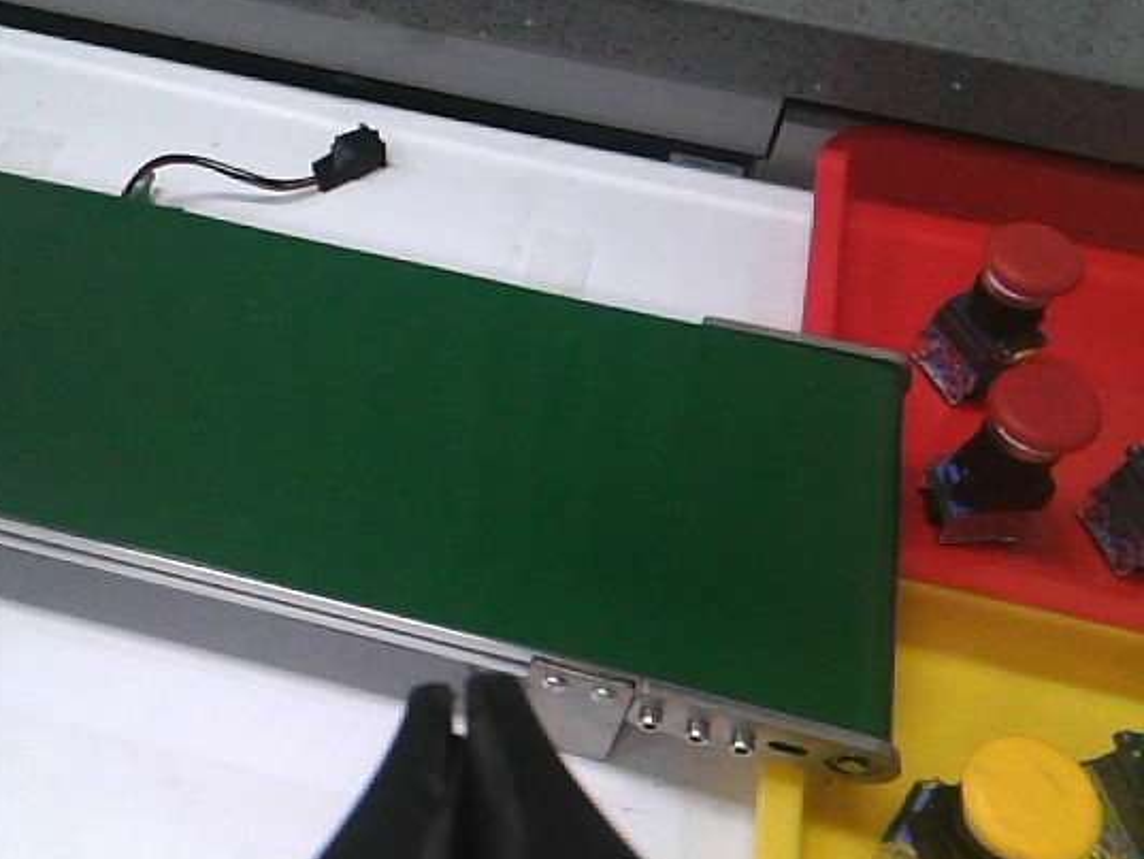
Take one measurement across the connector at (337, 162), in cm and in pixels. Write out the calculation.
True size ~ 3.9 cm
Opposite edges: (314, 174), (381, 141)
Size in the image = sqrt((381 - 314)**2 + (174 - 141)**2) = 75 px
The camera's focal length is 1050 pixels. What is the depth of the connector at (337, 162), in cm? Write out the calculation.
Distance from the camera = focal length * true size / size in the image = 1050 * 3.9 / 75 = 54.6 cm
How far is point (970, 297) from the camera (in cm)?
44.2
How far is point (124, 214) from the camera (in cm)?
42.1
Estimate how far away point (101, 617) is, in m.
0.40
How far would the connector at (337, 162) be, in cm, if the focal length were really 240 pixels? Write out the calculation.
Distance from the camera = focal length * true size / size in the image = 240 * 3.9 / 75 = 12.5 cm
